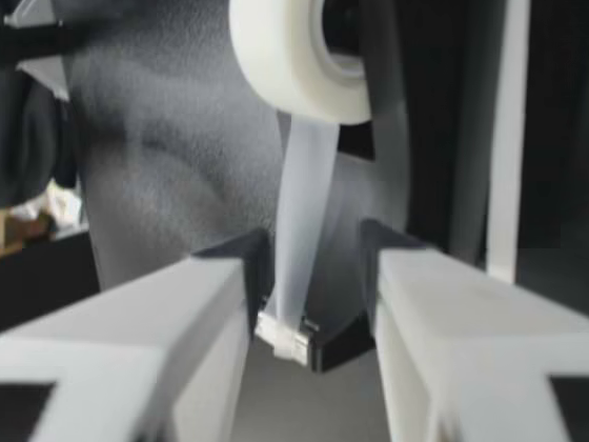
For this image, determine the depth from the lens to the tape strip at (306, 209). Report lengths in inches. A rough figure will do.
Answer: ~7 inches
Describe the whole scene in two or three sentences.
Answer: A white roll of tape sits near the top of the view, with a translucent strip running down from it to a small pale piece with a dark part beside it. Two blurry white gripper fingers with dark tips are open on either side of the strip's lower end. The surroundings are mostly dark grey and black, with a pale vertical bar on the right and some blurry items at the left edge.
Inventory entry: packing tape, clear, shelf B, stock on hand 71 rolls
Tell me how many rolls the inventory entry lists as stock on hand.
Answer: The entry lists 71 rolls in stock.
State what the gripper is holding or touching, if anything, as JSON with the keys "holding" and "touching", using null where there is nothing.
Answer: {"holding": null, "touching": null}
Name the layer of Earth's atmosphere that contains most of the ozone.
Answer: The stratosphere
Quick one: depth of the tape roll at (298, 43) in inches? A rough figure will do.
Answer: ~6 inches
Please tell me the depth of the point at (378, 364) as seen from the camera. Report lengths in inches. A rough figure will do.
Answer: ~10 inches
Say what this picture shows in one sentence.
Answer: A robot's open gripper is reaching toward a strip of translucent tape that hangs from a white roll.
